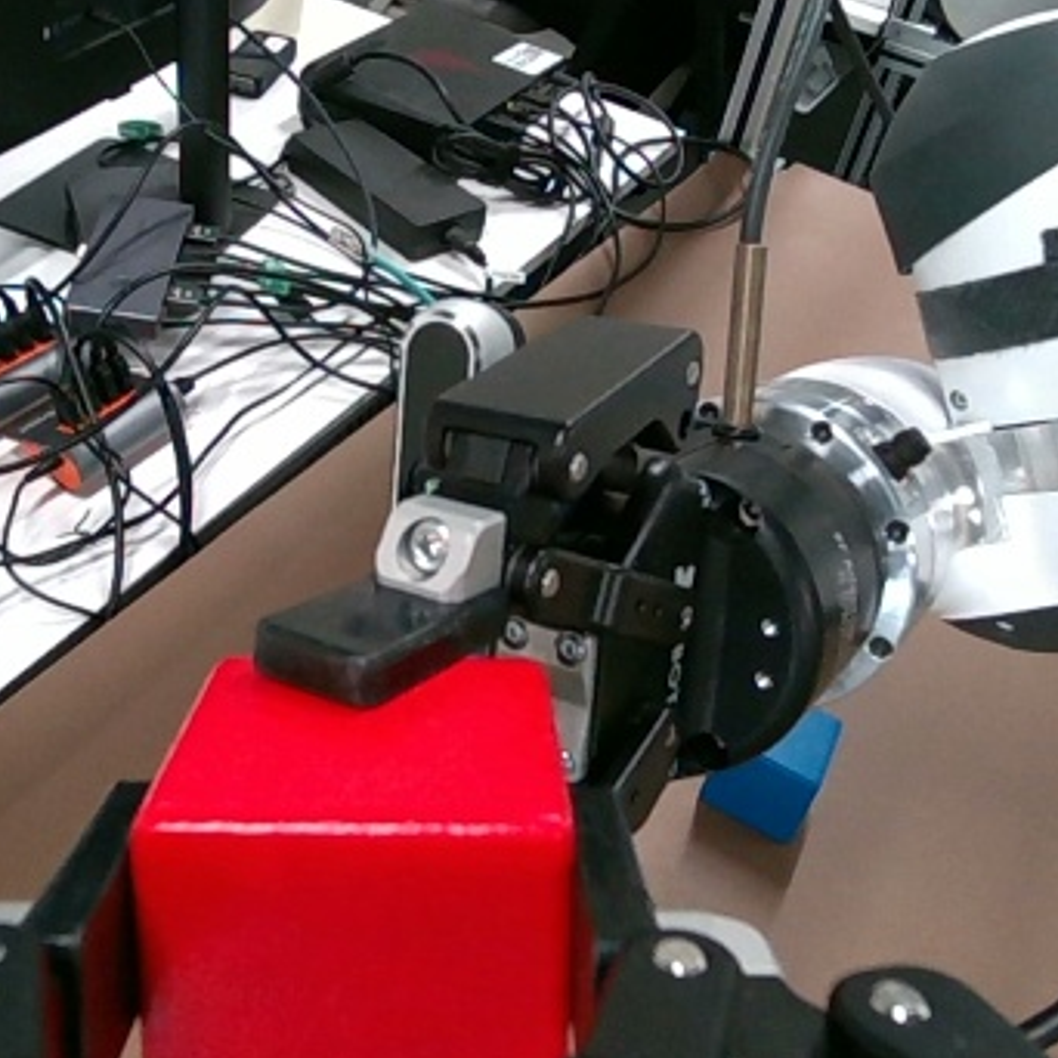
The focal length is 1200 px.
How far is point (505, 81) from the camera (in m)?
1.187
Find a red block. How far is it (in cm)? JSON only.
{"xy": [348, 870], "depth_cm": 13.1}
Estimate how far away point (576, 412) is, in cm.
23.4
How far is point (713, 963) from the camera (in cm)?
11.3
